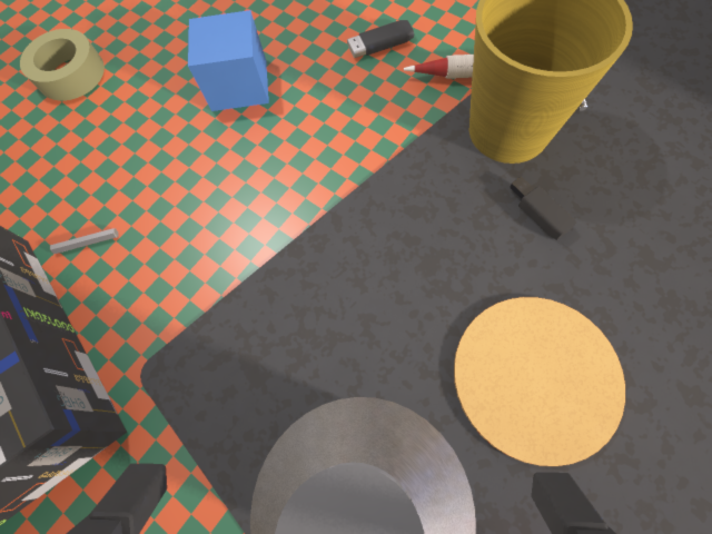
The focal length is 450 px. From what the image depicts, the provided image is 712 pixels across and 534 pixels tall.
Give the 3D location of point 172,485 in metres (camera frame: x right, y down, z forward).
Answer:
(-0.096, 0.115, 0.235)

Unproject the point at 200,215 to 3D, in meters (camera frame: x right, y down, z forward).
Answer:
(-0.102, -0.034, 0.294)

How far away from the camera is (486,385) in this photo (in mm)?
239

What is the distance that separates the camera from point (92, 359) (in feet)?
0.863

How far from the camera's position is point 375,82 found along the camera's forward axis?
1.070 ft

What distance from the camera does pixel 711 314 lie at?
24.9 cm

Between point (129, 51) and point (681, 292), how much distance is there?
0.420 metres

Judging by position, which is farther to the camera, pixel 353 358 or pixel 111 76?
pixel 111 76

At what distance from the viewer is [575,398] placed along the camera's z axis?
23.4 cm

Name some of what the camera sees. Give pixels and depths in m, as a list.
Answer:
- cup [541,41]: 0.268 m
- plug [381,38]: 0.329 m
- bottle [357,485]: 0.091 m
- coaster [540,382]: 0.238 m
- cube [228,60]: 0.287 m

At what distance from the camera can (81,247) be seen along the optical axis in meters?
0.291

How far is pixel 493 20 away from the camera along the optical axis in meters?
0.249

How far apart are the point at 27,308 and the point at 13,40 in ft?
0.872

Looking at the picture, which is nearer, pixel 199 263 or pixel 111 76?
pixel 199 263

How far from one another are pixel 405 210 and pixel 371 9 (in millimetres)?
182

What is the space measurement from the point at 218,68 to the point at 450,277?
201 mm

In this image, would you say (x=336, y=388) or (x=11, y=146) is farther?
(x=11, y=146)

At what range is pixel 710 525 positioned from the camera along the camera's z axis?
213 millimetres
